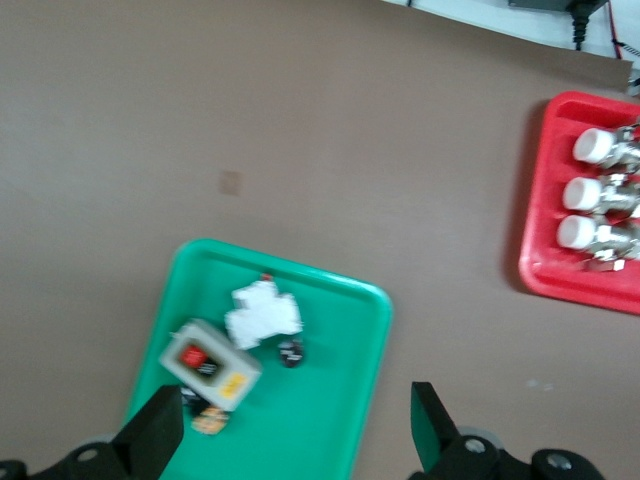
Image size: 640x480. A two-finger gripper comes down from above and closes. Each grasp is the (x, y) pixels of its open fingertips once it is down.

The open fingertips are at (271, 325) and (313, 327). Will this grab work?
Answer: No

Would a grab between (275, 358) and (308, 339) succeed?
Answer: Yes

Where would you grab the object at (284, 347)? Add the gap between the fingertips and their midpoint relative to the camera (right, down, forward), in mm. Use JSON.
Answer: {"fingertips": [[270, 347], [312, 348]], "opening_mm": 50, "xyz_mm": [-37, 122, 456]}

